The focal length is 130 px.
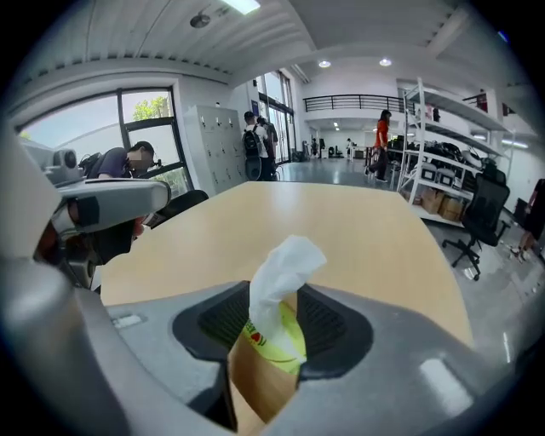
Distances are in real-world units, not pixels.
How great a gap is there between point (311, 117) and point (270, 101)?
214.4 cm

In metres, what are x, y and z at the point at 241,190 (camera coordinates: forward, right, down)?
(0.759, -0.204, -0.171)

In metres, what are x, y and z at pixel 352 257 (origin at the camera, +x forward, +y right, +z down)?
(0.247, 0.166, 0.084)

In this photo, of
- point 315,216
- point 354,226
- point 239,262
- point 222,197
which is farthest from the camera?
point 222,197

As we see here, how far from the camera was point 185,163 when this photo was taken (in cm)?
188.6

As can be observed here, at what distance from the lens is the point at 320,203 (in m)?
0.491

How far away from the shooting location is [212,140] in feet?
5.298

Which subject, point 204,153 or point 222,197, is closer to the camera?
point 222,197

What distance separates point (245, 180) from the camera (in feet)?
7.889

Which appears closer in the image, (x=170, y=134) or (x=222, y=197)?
(x=222, y=197)

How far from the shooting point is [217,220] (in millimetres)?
455

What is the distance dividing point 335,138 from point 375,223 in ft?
19.047

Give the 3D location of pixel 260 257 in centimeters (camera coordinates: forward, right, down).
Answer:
(28.3, -3.3, 8.8)

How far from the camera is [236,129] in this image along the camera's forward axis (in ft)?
6.336

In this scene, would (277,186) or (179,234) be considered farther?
(277,186)

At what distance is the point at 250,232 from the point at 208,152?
181.6cm

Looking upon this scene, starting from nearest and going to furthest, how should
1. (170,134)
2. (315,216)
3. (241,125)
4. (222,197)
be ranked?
(315,216), (222,197), (170,134), (241,125)

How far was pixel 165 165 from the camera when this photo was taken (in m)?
1.654

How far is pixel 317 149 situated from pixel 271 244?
19.397 ft

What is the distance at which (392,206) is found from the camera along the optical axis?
16.15 inches

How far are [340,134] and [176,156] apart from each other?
5.593m

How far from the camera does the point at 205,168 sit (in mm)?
1721

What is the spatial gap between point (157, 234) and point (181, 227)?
4.21 inches
